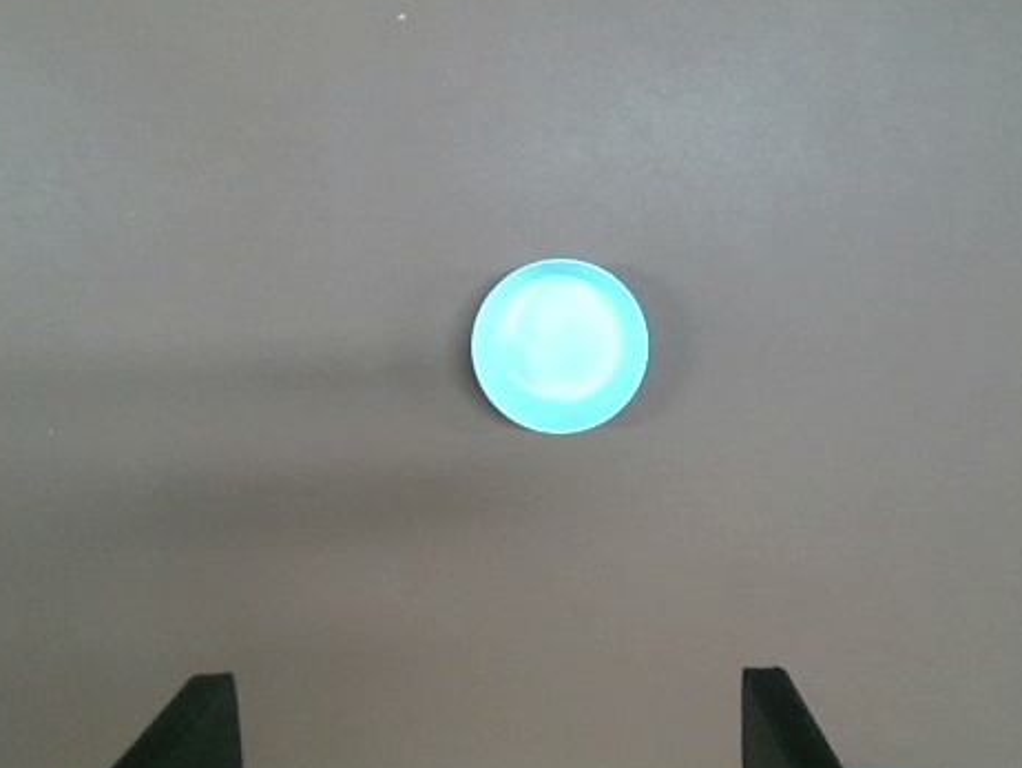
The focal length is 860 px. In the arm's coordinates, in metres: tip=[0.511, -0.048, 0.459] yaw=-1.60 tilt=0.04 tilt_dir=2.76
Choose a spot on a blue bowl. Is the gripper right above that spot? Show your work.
Blue bowl: pixel (558, 326)
Going straight down, the gripper lands at: (535, 360)
Error right in the image: about 0.016 m
Error up in the image: about 0.023 m
Image right, in the arm's axes = (cos(yaw), sin(yaw)) = (cos(-1.60), sin(-1.60)) = (-0.029, -1.000)
Image up, in the arm's axes = (-sin(yaw), cos(yaw)) = (1.000, -0.029)
Move = error right * image right + error up * image up = 0.016 * (-0.029, -1.000) + 0.023 * (1.000, -0.029) = (0.023, -0.017) m
Target = tip + move = (0.511, -0.048) + (0.023, -0.017) = (0.534, -0.065) m
Distance to move = sqrt(0.023^2 + (-0.017)^2) = 0.029 m
Lined up (within 0.02 m)? 0.029 >= 0.02, so no
